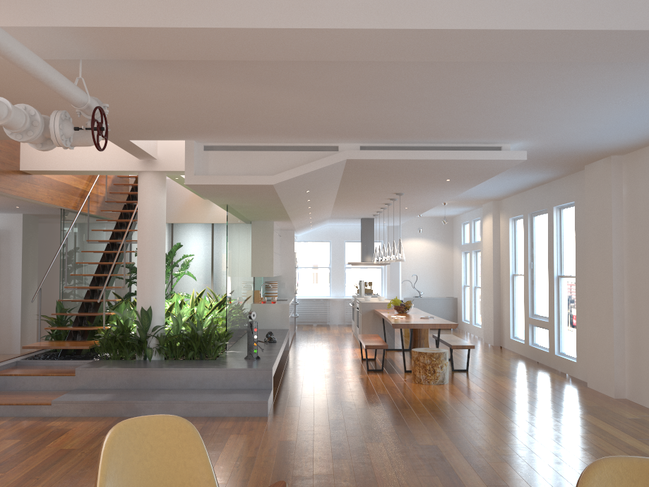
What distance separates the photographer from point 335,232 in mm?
16167

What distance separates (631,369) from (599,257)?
1316 mm

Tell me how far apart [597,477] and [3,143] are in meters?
6.80

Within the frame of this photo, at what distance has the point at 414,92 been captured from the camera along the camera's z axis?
453 centimetres

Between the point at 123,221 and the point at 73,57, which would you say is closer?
the point at 73,57

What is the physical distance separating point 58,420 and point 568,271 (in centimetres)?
675

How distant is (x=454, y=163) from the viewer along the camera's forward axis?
21.4ft

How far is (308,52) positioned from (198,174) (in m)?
3.15

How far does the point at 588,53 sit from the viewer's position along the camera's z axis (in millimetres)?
3478

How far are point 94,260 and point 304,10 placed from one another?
801 cm

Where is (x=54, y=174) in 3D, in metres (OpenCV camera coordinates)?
(-3.29, -0.84, 7.61)

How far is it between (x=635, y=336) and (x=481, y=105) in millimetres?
3497

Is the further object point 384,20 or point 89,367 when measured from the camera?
point 89,367

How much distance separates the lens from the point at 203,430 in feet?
18.1

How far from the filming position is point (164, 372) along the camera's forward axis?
262 inches

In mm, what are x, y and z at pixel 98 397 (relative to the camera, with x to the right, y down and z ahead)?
(-2241, 1527, 6190)

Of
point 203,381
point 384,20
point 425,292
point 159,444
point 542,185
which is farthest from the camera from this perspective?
point 425,292

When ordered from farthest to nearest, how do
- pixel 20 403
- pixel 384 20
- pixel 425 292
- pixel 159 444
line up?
pixel 425 292 → pixel 20 403 → pixel 384 20 → pixel 159 444

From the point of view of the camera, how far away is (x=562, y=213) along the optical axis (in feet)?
29.7

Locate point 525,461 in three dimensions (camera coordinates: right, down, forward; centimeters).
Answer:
(150, 162, 467)

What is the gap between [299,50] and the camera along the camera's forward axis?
11.3ft

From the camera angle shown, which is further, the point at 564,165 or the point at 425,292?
the point at 425,292

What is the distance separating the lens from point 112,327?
8029 mm
